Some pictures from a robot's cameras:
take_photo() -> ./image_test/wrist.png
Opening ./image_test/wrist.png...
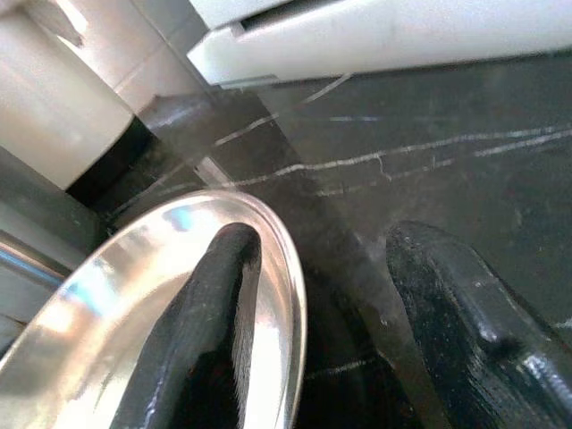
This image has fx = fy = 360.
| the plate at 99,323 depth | 217 mm. |
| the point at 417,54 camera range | 268 mm. |
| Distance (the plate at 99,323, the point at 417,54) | 287 mm. |
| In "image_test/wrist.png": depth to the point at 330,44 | 316 mm. |
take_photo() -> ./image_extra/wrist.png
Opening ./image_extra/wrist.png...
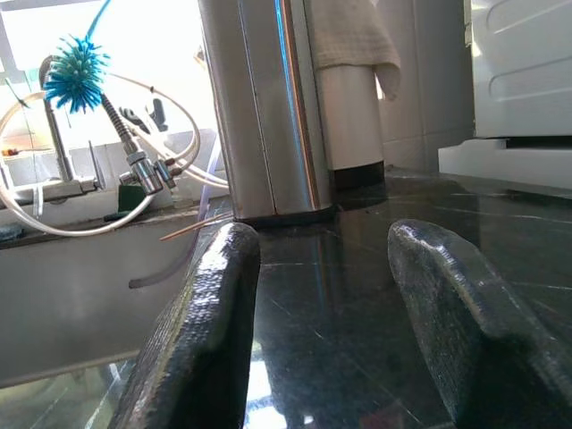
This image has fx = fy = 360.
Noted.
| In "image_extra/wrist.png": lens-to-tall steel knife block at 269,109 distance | 367 mm. |
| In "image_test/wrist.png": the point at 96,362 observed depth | 203 mm. |
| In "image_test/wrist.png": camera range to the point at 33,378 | 201 mm. |
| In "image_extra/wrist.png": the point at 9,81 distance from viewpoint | 596 mm. |
